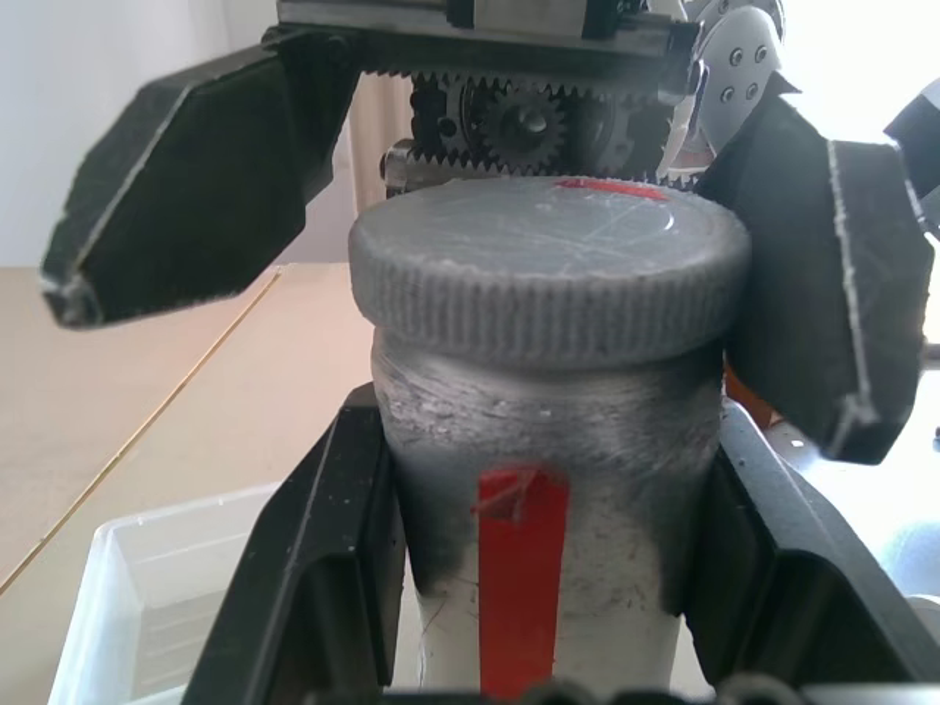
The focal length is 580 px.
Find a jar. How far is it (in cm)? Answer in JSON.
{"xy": [544, 501], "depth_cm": 6.1}
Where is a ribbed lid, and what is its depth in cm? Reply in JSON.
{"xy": [547, 287], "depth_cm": 5.2}
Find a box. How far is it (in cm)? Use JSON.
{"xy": [163, 589], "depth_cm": 25.4}
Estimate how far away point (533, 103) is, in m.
0.101
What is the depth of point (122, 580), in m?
0.241
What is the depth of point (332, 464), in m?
0.069
